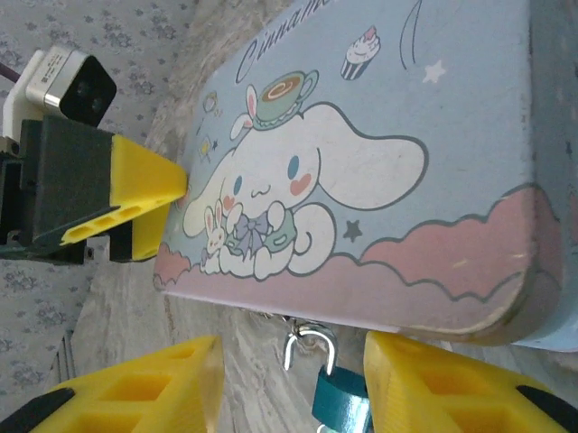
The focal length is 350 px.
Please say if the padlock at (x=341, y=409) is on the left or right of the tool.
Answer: right
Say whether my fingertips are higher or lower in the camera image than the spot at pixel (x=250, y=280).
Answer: lower
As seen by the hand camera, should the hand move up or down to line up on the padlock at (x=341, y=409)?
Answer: down
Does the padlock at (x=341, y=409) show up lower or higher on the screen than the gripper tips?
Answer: lower
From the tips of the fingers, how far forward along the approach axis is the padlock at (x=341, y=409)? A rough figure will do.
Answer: approx. 20mm
